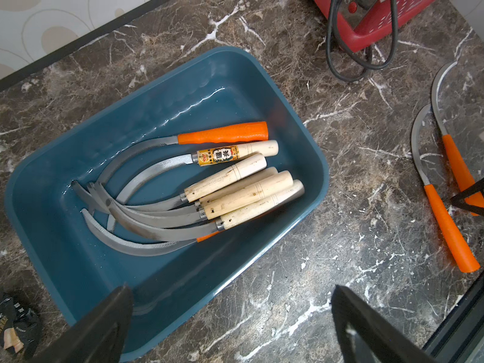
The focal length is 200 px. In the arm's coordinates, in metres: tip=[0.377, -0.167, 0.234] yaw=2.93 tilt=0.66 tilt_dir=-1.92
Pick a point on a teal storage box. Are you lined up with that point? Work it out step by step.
Teal storage box: at (70, 267)
Spot straight below the gripper: (217, 245)
Error right in the picture ≈ -0.181 m
Error up in the picture ≈ -0.017 m
Picture right, in the arm's axes = (cos(yaw), sin(yaw)) = (cos(2.93), sin(2.93)) = (-0.978, 0.210)
Picture up, in the arm's axes = (-sin(yaw), cos(yaw)) = (-0.210, -0.978)
Move = error right * picture right + error up * picture up = -0.181 * (-0.978, 0.210) + (-0.017) * (-0.210, -0.978) = (0.181, -0.021) m
Goal = tip + move = (0.377, -0.167) + (0.181, -0.021) = (0.558, -0.188) m
Length of the move = sqrt(0.181^2 + (-0.021)^2) = 0.182 m
Lined up (within 0.02 m)? 0.182 >= 0.02, so no
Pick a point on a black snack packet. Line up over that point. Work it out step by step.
Black snack packet: at (12, 326)
Spot straight below the gripper: (217, 245)
Error right in the picture ≈ -0.254 m
Error up in the picture ≈ -0.085 m
Picture right, in the arm's axes = (cos(yaw), sin(yaw)) = (cos(2.93), sin(2.93)) = (-0.978, 0.210)
Picture up, in the arm's axes = (-sin(yaw), cos(yaw)) = (-0.210, -0.978)
Move = error right * picture right + error up * picture up = -0.254 * (-0.978, 0.210) + (-0.085) * (-0.210, -0.978) = (0.266, 0.030) m
Goal = tip + move = (0.377, -0.167) + (0.266, 0.030) = (0.643, -0.137) m
Length of the move = sqrt(0.266^2 + 0.030^2) = 0.268 m
Lined up before the move (within 0.02 m)? 0.268 >= 0.02, so no
